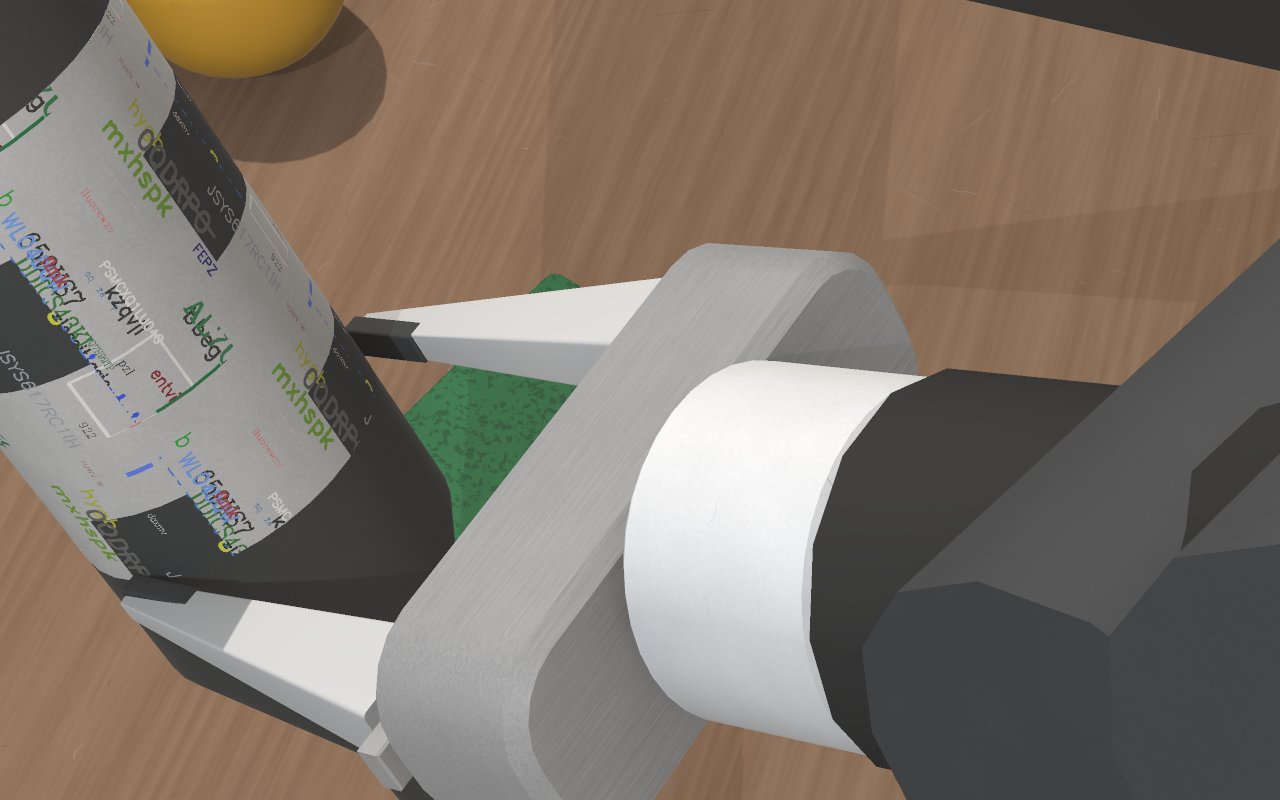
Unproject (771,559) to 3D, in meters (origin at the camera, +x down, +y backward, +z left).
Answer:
(0.027, -0.474, -0.022)

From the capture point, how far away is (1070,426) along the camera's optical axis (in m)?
0.45

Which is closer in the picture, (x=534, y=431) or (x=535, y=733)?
(x=535, y=733)

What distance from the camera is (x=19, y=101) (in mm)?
536

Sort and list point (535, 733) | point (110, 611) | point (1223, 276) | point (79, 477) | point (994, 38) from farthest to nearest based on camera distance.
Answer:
1. point (994, 38)
2. point (1223, 276)
3. point (110, 611)
4. point (79, 477)
5. point (535, 733)

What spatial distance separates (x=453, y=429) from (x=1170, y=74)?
0.31 meters

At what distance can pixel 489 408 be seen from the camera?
0.84 metres

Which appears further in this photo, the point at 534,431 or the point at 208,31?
the point at 208,31

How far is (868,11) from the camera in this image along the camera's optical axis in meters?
1.01

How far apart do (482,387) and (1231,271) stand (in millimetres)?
262

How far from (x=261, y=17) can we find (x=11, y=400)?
38.1cm

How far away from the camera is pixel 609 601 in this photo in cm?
50.0

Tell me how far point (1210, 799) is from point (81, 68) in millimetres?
301

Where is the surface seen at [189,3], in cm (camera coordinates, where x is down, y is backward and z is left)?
(-13.1, -92.8, 14.9)

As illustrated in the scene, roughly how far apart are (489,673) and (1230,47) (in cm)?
175.6

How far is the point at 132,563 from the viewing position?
1.972 feet

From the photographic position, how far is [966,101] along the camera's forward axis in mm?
979

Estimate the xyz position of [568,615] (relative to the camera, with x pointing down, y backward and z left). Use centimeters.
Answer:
(3.8, -49.4, 1.3)

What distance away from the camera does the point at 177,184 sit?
56.5cm

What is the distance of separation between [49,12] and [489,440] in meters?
0.32

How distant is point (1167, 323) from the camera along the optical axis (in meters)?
0.92

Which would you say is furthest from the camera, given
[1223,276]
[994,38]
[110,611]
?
[994,38]

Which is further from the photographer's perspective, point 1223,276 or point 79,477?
point 1223,276
